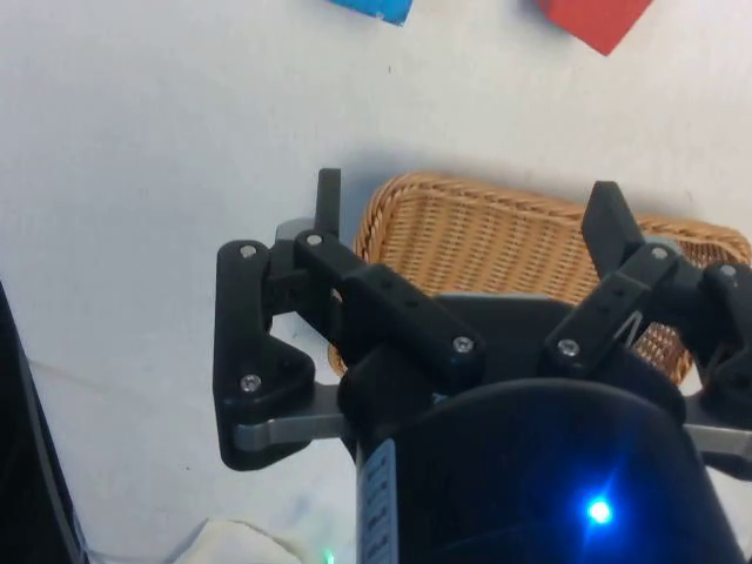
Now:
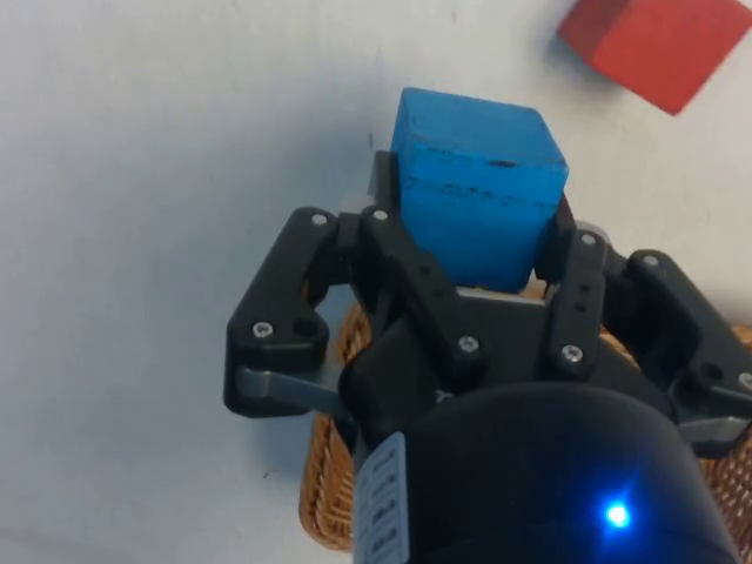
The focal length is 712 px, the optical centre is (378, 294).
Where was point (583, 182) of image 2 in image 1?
[542, 104]
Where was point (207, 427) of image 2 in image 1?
hidden
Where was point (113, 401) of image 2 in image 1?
[178, 269]
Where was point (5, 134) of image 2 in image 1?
[117, 54]
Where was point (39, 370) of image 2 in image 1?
[123, 242]
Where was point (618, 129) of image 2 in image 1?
[569, 65]
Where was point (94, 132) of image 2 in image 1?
[184, 54]
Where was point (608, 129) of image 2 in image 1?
[561, 65]
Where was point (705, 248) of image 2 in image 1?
[630, 158]
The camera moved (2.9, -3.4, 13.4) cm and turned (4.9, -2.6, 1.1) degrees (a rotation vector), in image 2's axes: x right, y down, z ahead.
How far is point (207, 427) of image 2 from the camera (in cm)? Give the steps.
Match in image 1: hidden, so can't triangulate
Depth by eye: about 45.2 cm
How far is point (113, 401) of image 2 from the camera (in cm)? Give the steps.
Match in image 1: (178, 269)
Lens distortion: small
Corrected for the turn = (178, 269) rotated by (-4.9, 2.6, -1.1) degrees = (212, 333)
Shift in x = 212 - 113 = 99 px
Pixels from centre = 212 - 378 = -166 px
Depth = (focal length * move right - pixels from centre * move ahead) / shift = (712 * 2.9 - (-166) * 13.4) / 99 = (2064.8 - (-2224.4)) / 99 = 4289.2 / 99 = 43.3 cm
